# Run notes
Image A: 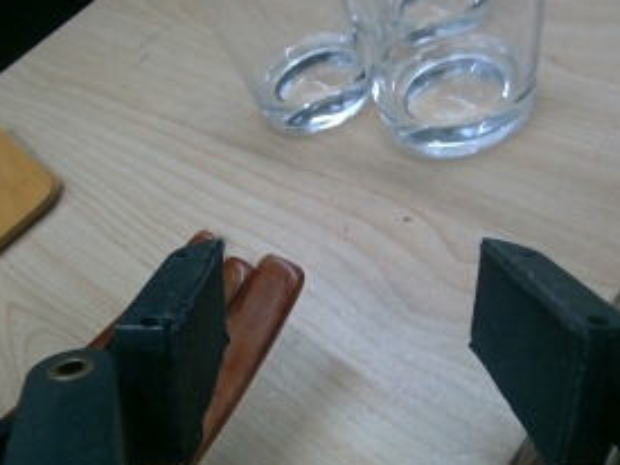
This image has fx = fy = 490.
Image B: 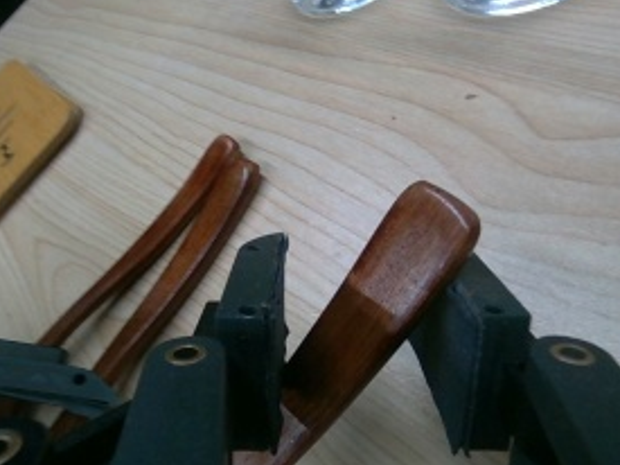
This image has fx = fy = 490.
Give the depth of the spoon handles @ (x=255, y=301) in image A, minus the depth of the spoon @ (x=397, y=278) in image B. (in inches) 2.1
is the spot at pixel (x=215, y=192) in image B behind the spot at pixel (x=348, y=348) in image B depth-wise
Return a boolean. True
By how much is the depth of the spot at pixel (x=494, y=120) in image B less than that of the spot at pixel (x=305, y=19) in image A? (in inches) 2.2
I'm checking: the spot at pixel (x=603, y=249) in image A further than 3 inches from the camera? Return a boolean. True
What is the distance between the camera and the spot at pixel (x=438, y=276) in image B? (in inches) 3.0
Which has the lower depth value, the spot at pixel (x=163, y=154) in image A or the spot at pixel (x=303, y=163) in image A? spot at pixel (x=303, y=163) in image A
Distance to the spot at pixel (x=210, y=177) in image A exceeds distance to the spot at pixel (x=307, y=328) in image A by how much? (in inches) 2.8
